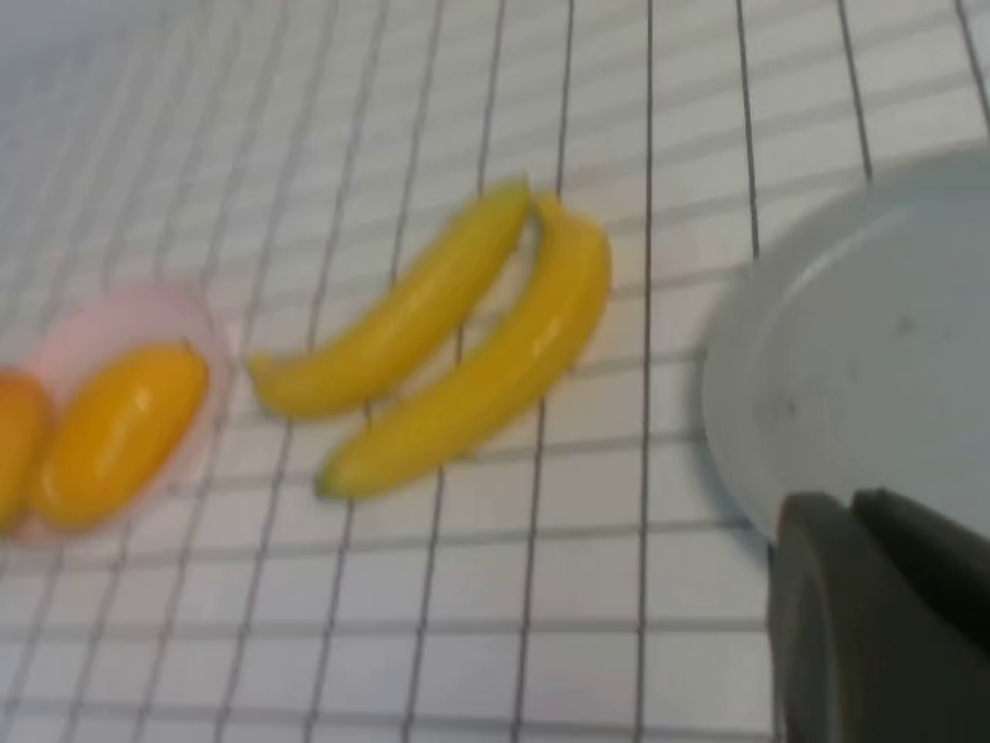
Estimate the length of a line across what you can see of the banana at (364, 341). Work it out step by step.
Physical size ≈ 16.1 cm
Opposite edges: (268, 409), (521, 231)
Size in pixels = √((521 - 268)² + (409 - 231)²) = 309 px
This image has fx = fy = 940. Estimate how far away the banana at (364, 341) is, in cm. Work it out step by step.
Distance from the camera = focal length × physical size / size in pixels = 940 × 16.1 / 309 = 49.0 cm
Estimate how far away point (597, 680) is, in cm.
36.1
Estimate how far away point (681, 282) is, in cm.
42.3
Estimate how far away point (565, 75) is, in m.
0.528
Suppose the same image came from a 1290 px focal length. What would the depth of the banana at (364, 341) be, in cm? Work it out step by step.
Distance from the camera = focal length × physical size / size in pixels = 1290 × 16.1 / 309 = 67.2 cm
